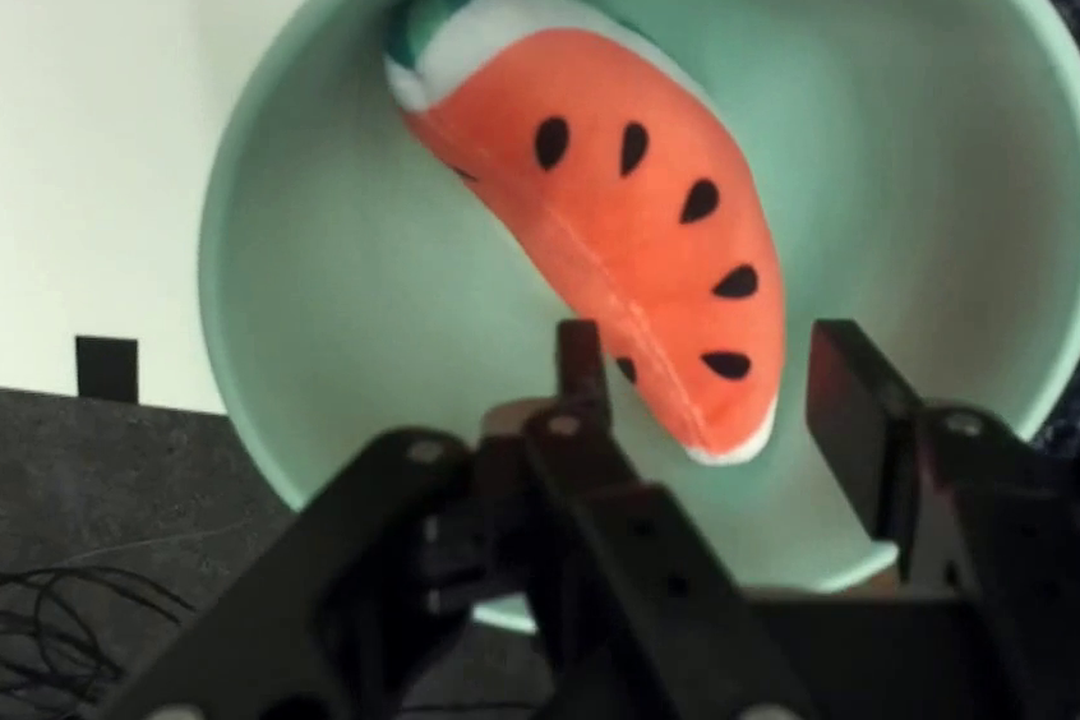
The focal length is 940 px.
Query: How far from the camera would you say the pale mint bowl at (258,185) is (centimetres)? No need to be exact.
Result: The distance from the camera to the pale mint bowl at (258,185) is 17 centimetres.
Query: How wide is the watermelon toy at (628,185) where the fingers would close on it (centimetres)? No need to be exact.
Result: The true width of the watermelon toy at (628,185) is 5 centimetres.
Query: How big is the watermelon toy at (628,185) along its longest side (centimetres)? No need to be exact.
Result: From one end to the other, the watermelon toy at (628,185) is roughly 10 centimetres.
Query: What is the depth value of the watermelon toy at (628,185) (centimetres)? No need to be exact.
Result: The watermelon toy at (628,185) sits 19 centimetres from the camera.
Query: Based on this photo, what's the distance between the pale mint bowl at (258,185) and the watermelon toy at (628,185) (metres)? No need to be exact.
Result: The distance of the pale mint bowl at (258,185) from the watermelon toy at (628,185) is about 0.07 metres.
